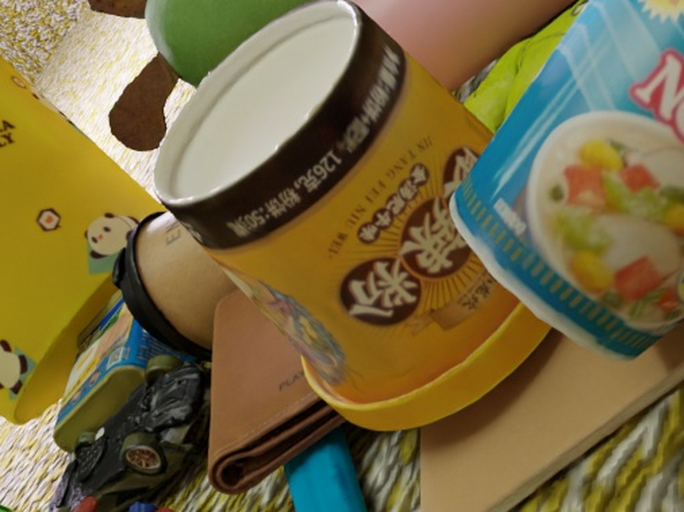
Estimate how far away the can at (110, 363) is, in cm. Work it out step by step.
Opposite edges: (154, 338), (54, 442)
Physical size ≈ 8.9 cm
Apparent size = √((154 − 54)² + (442 − 338)²) = 144 px
Focal length ≈ 1240 px
Depth = focal length × physical size ÷ apparent size = 1240 × 8.9 ÷ 144 = 76.6 cm
